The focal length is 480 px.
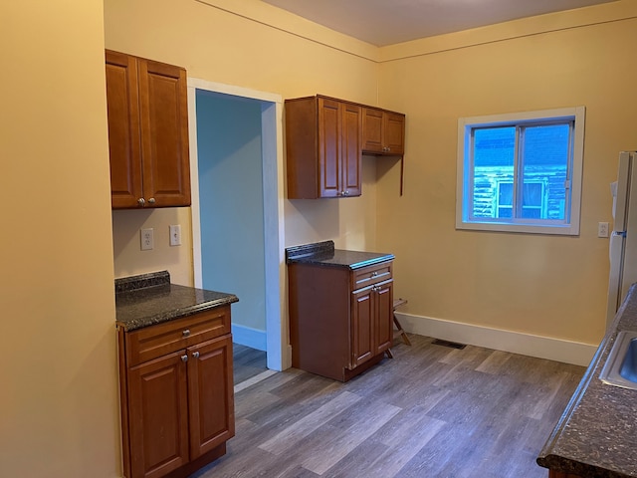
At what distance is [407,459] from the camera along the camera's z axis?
2.58 meters

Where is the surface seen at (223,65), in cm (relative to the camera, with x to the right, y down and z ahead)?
(-63, -115, 317)

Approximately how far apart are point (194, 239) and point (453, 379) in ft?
7.15

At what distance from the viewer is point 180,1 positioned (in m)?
2.87

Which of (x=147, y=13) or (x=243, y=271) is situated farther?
(x=243, y=271)

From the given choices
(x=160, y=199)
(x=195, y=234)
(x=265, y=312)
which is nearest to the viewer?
(x=160, y=199)

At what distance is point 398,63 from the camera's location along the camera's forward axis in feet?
15.0

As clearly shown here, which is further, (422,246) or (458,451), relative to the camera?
(422,246)

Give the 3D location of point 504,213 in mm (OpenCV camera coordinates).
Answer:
(1656, -226, 4258)

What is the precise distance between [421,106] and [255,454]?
10.9ft

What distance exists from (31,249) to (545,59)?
3.82m

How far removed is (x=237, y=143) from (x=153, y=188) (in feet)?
6.17

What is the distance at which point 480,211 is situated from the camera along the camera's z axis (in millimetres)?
4371

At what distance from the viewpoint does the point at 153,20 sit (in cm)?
274

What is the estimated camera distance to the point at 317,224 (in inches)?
160

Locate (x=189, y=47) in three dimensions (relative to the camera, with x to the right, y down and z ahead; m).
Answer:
(-0.79, -1.18, 2.94)

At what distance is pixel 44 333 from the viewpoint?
1889 mm

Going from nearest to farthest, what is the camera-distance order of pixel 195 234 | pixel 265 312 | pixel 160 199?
1. pixel 160 199
2. pixel 195 234
3. pixel 265 312

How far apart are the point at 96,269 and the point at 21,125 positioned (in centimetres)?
63

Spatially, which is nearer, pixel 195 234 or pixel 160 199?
pixel 160 199

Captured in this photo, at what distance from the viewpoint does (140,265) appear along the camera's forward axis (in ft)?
8.95

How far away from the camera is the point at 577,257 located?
12.4ft

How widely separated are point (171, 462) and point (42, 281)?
105cm
